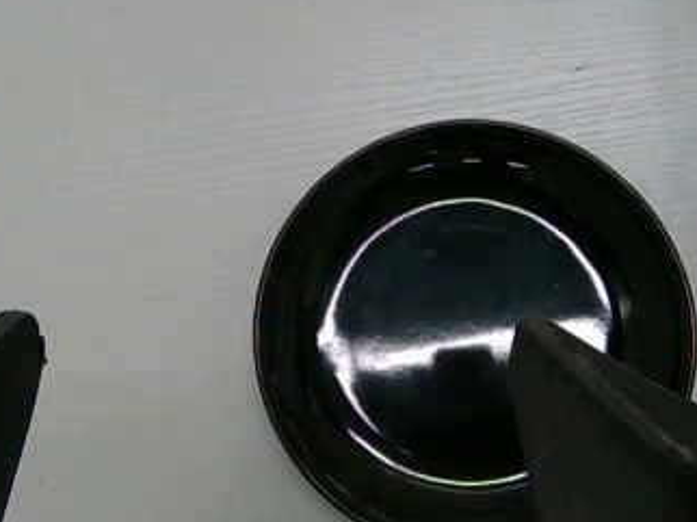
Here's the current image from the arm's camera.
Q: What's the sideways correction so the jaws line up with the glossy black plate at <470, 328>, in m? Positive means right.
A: 0.066
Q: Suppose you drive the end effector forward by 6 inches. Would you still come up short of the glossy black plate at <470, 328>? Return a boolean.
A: False
